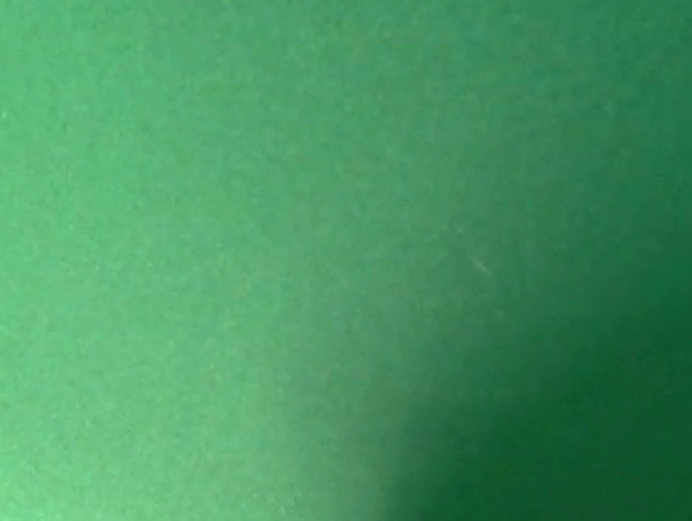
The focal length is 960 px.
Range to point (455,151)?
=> I'd estimate 7.0 cm.
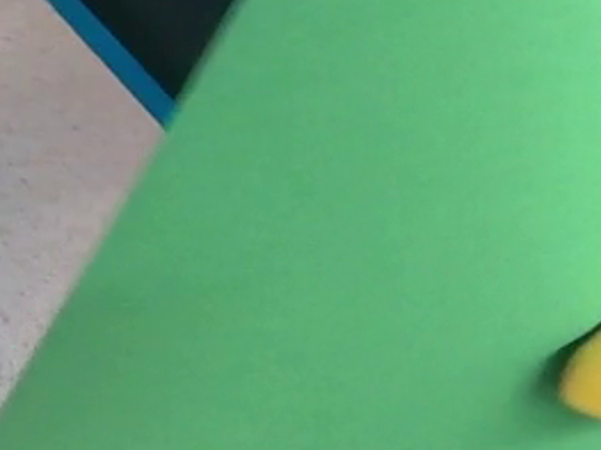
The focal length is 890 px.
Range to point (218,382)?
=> I'd estimate 15.7 cm.
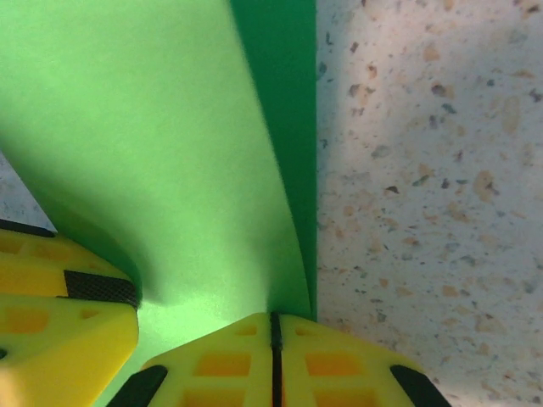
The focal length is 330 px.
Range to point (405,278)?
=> I'd estimate 7.3 cm.
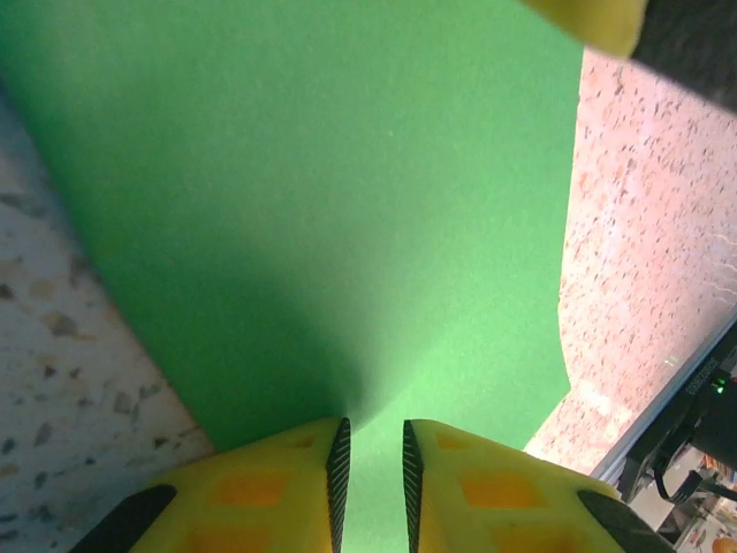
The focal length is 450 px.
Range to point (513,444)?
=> I'd estimate 16.0 cm.
